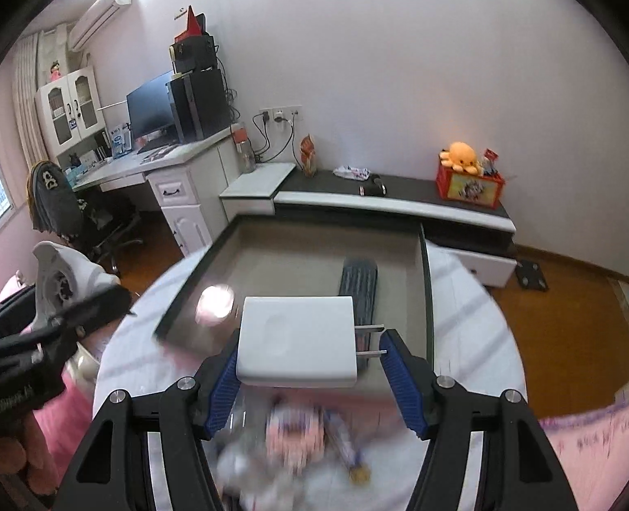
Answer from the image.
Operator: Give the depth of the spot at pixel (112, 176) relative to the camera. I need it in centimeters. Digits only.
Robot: 108.1
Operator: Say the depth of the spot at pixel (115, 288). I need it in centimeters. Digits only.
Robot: 9.9
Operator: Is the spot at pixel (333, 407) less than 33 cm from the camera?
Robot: Yes.
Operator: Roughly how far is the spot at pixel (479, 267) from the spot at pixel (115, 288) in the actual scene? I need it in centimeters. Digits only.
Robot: 130.6
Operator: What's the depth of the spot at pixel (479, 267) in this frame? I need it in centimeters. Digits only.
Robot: 103.8
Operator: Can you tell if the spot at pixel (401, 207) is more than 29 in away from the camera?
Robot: Yes.
